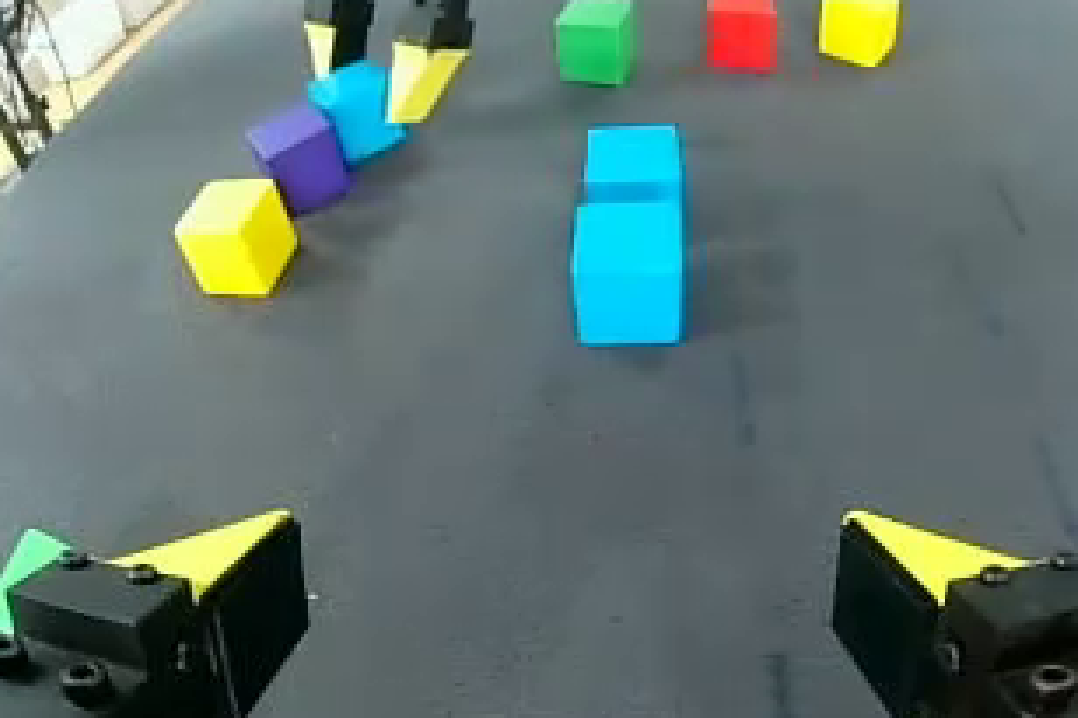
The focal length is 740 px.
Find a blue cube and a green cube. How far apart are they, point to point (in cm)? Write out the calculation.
Blue cube: at (624, 239), depth ≈ 20.6 cm
Green cube: at (593, 26), depth ≈ 31.5 cm
Difference in the image plane ≈ 9.8 cm
Depth difference = 31.5 - 20.6 = 10.9 cm
Distance = √(difference in the image plane² + depth difference²) = √(9.8² + 10.9²) = 14.7 cm
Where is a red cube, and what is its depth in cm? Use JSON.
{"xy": [740, 12], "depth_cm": 31.7}
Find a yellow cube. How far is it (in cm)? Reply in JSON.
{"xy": [236, 236], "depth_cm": 22.6}
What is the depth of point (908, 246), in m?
0.238
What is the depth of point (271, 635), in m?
0.087
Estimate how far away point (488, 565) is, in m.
0.168
